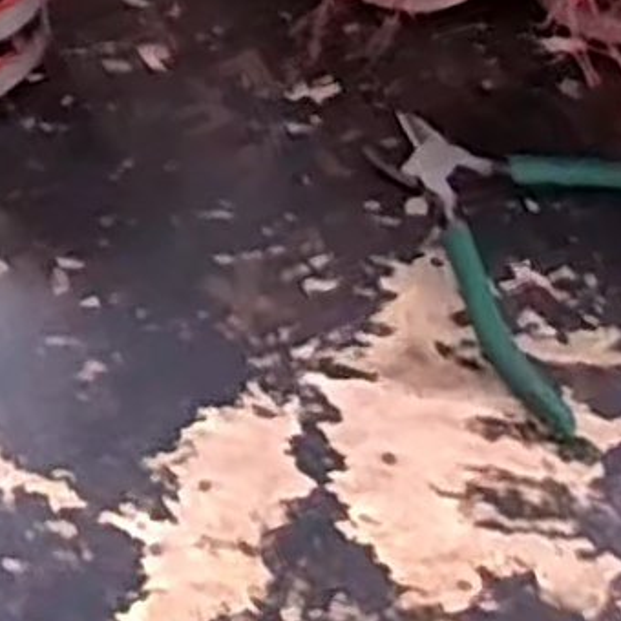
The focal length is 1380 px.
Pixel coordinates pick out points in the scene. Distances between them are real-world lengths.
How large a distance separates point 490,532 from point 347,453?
0.195 ft

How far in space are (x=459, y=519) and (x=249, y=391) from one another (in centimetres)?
9.2

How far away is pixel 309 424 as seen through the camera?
520 millimetres

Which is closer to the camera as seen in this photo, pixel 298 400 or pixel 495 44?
pixel 298 400

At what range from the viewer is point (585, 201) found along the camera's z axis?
1.854 feet

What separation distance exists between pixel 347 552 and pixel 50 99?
0.237 meters

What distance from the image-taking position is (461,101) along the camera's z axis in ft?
1.944

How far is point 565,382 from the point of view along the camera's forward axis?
1.723 feet

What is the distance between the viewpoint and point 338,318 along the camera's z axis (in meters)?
0.541

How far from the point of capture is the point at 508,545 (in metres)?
0.494

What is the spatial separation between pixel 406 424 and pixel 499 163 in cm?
12.2

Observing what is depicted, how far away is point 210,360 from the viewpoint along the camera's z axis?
1.749 ft

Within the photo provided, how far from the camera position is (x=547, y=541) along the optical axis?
19.48 inches

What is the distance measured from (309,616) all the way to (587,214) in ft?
0.655

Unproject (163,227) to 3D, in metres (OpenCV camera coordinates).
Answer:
(-0.059, -0.034, 0.561)

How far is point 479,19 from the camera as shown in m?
0.616

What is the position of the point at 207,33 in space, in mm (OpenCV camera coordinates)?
(-46, -122, 606)

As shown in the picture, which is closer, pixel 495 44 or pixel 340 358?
pixel 340 358

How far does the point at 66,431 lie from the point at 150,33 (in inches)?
7.47

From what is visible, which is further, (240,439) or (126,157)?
(126,157)

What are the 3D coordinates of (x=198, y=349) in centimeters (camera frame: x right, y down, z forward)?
(-4.3, 1.5, 53.5)
